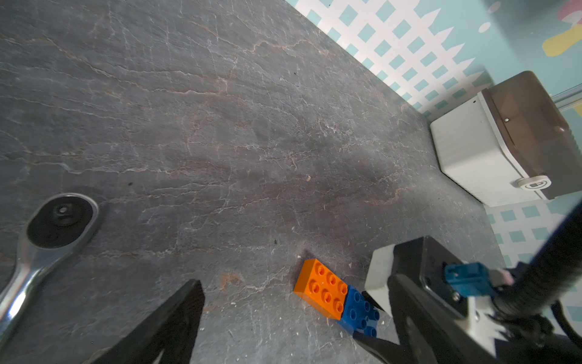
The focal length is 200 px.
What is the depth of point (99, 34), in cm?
17.7
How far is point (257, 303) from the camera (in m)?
0.175
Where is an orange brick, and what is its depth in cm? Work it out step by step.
Position in the image: (322, 290)
Edge pixels: (300, 272), (343, 304)
Apparent span = √((343 - 300)² + (304 - 272)²) = 54 px
Real span ≈ 5.0 cm
Depth = focal length · real span / apparent span = 200 · 5.0 / 54 = 18.5 cm
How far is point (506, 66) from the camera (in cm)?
53.9
